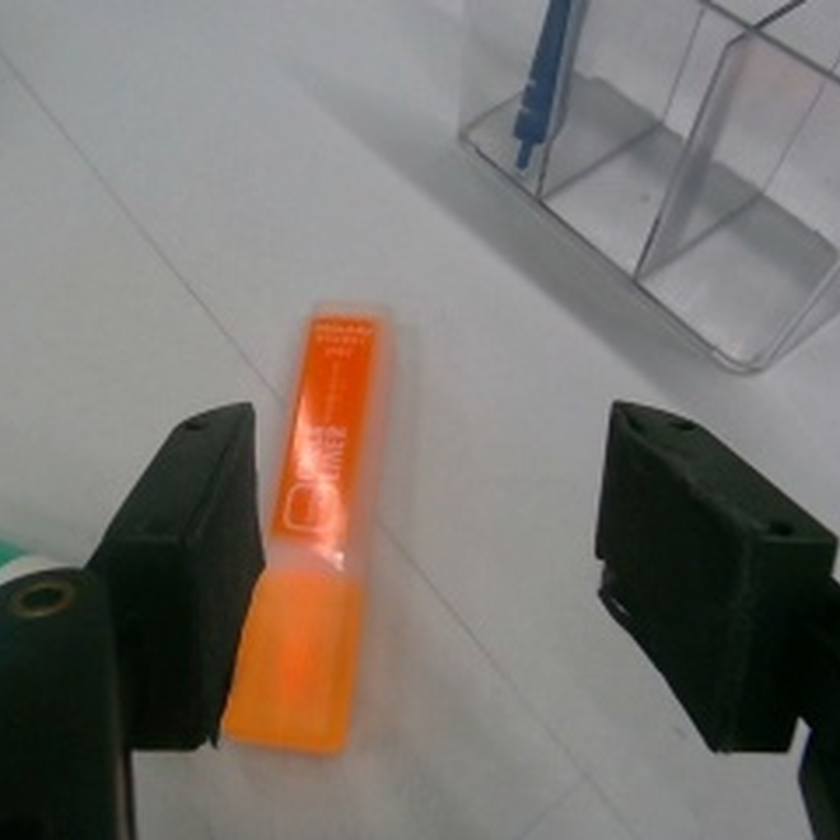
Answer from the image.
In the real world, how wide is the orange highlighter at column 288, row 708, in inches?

About 0.9 in

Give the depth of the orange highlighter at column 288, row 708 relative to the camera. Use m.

About 0.158 m

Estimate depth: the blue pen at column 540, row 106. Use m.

About 0.214 m

